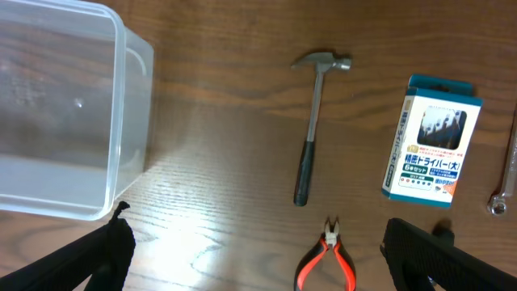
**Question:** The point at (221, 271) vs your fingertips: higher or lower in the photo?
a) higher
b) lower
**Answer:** b

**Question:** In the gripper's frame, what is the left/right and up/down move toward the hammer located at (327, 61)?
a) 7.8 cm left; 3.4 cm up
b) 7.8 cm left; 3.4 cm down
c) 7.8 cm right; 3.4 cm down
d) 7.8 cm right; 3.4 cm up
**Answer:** d

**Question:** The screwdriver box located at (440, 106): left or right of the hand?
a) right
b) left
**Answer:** a

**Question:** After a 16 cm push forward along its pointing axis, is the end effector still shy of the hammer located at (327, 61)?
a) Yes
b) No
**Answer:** a

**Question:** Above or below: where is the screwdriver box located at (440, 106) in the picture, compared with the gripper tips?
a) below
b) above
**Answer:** b

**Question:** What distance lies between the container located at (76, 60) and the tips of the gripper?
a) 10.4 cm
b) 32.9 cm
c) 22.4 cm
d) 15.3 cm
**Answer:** b

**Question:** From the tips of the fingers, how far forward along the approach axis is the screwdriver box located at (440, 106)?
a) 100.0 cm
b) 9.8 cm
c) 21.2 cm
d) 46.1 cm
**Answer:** c

